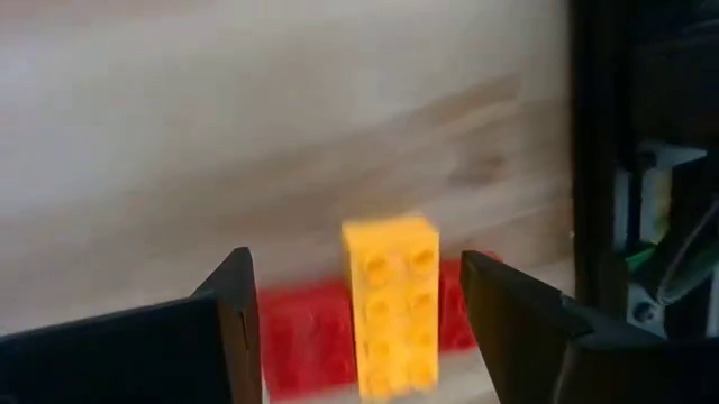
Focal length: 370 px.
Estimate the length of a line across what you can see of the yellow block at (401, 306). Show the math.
True size: about 3.2 cm
Endpoints: (352, 311), (437, 303)
Apparent size = sqrt((437 - 352)^2 + (311 - 303)^2) = 85 px
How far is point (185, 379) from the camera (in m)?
0.048
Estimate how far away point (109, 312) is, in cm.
12.6
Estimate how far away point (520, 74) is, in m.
0.146
